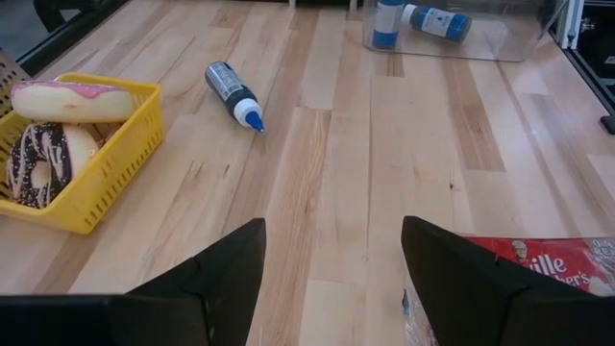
To get the tool pointing straight at the red snack packet at column 548, row 264, which way do I go and by how much?
Answer: 165 mm right / 83 mm down.
Looking at the image, how far left or right of the fingertips is the yellow basket at column 106, row 164?
Answer: 179 mm left.
Question for the scene: gripper goes 70 mm ahead in its facing direction — is the yellow basket at column 106, row 164 still beyond it?
Answer: Yes.
How far forward must the end effector still travel before its fingertips draw level with the red snack packet at column 548, row 264?
Answer: 94 mm.
